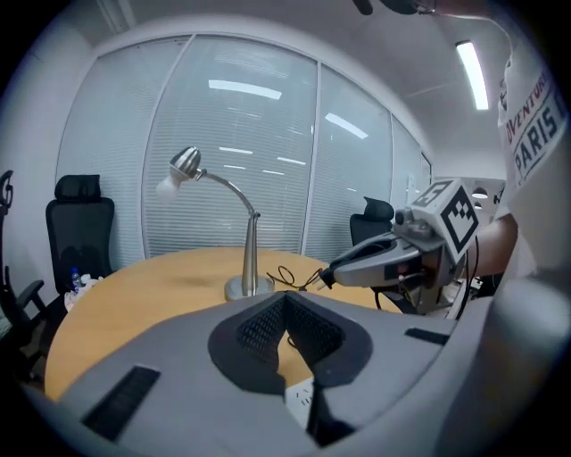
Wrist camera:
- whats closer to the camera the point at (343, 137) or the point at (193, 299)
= point at (193, 299)
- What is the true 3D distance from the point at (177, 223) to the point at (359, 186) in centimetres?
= 143.3
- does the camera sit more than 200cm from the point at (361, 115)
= No
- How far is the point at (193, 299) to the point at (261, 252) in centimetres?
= 49.3
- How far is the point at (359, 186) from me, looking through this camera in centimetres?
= 110.5
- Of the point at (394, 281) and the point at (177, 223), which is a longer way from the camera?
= point at (177, 223)
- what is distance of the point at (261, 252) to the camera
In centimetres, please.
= 78.3
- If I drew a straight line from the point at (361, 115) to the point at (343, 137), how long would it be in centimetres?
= 44.2
